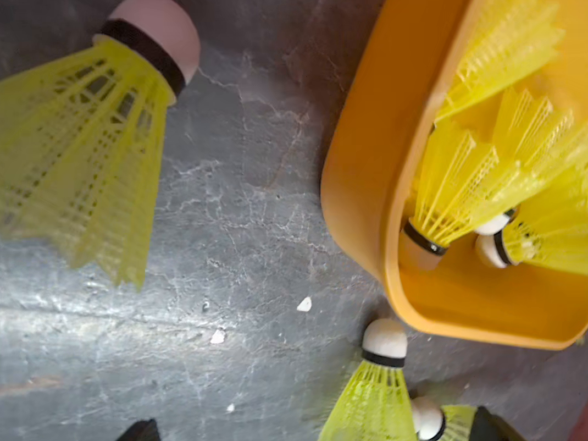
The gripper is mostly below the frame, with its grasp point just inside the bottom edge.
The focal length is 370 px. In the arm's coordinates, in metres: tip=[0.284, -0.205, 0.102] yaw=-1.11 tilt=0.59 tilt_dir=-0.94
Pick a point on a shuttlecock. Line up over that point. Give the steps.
Shuttlecock: at (513, 39)
Going straight down, the gripper lands at: (205, 281)
Error right in the picture ≈ 0.116 m
Error up in the picture ≈ 0.092 m
Picture right, in the arm's axes = (cos(yaw), sin(yaw)) = (cos(-1.11), sin(-1.11)) = (0.445, -0.896)
Picture up, in the arm's axes = (-sin(yaw), cos(yaw)) = (0.896, 0.445)
Move = error right × picture right + error up × picture up = 0.116 × (0.445, -0.896) + 0.092 × (0.896, 0.445) = (0.134, -0.063) m
Goal = tip + move = (0.284, -0.205) + (0.134, -0.063) = (0.418, -0.268) m
Distance to move = √(0.134² + (-0.063)²) = 0.148 m
Lined up before the move (within 0.02 m)? 0.148 ≥ 0.02, so no
